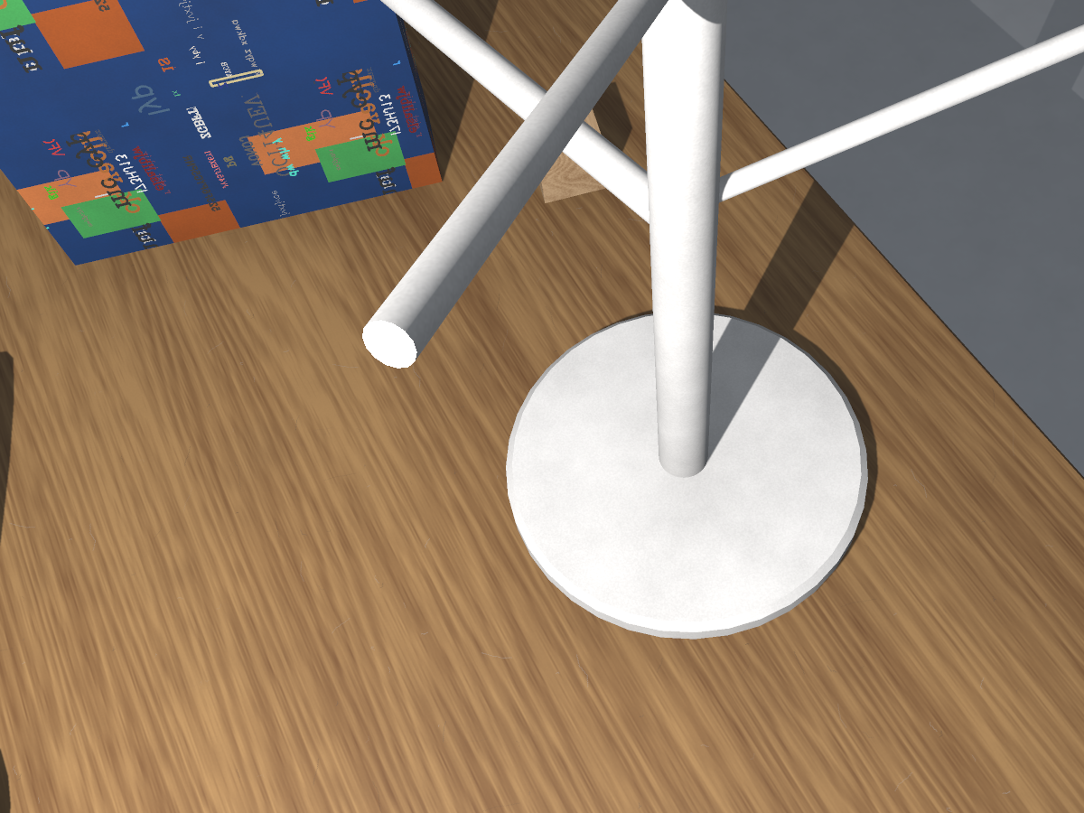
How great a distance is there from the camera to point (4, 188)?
0.592 m

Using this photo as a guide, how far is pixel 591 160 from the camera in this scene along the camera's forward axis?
0.340 metres

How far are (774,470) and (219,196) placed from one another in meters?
0.292

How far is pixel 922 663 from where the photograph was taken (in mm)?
417

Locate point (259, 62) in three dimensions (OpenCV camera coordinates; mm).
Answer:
(-120, -146, 476)

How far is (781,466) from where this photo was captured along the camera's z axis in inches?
17.64

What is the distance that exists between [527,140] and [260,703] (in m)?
0.322

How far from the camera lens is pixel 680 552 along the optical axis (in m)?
0.435

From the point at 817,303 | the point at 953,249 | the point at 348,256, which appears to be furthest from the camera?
the point at 953,249

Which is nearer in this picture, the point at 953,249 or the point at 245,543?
the point at 245,543

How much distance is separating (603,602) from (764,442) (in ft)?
0.307

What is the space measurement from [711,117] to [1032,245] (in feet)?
4.596

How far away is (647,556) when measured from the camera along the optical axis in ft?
1.429

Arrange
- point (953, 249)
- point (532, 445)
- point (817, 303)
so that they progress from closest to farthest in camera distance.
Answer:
point (532, 445) → point (817, 303) → point (953, 249)

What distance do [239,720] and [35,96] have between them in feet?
0.888

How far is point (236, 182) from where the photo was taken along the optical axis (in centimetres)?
53.2

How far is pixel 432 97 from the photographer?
591mm

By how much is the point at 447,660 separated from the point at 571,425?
4.26 inches

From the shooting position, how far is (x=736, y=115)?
0.562 metres

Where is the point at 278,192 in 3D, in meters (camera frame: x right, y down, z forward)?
(-0.128, -0.104, 0.544)

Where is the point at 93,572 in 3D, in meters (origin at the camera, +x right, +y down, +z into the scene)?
(-0.190, 0.070, 0.474)

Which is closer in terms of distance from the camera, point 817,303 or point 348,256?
point 817,303
